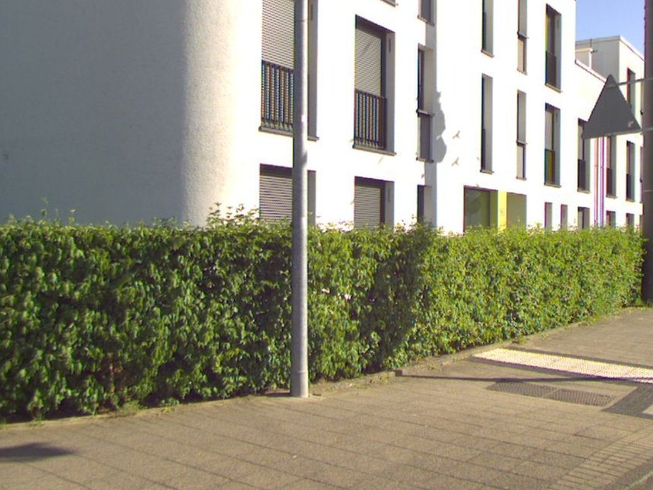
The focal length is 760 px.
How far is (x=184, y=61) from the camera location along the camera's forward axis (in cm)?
1076

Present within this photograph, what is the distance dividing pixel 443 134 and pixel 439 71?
1313 millimetres

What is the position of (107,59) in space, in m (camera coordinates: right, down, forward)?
(-3.16, -2.59, 11.03)

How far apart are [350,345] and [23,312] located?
3.23 meters

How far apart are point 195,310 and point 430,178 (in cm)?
1031

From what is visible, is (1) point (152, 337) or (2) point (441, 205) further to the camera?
(2) point (441, 205)

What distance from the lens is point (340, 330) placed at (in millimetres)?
7406

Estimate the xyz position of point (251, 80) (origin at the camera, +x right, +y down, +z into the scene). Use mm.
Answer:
(-1109, -2353, 11302)

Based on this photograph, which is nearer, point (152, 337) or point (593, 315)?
point (152, 337)

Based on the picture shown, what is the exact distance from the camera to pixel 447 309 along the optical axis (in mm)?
9151

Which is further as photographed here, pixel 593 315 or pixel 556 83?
pixel 556 83

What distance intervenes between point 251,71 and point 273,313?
18.1 feet

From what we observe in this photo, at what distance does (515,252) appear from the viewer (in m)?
10.7

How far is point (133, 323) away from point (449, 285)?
13.5ft

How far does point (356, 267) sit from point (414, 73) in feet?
28.7

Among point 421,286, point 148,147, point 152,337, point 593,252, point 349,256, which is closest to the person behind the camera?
point 152,337

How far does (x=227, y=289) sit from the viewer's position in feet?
21.3

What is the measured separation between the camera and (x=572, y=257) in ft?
41.7

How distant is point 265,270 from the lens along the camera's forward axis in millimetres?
6721

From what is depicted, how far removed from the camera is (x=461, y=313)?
959cm

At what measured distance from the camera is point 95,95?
440 inches

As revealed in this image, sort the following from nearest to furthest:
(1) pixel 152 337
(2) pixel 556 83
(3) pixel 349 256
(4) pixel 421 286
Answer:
(1) pixel 152 337, (3) pixel 349 256, (4) pixel 421 286, (2) pixel 556 83

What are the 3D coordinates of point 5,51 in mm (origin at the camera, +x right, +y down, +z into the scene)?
(-5236, -3044, 12493)
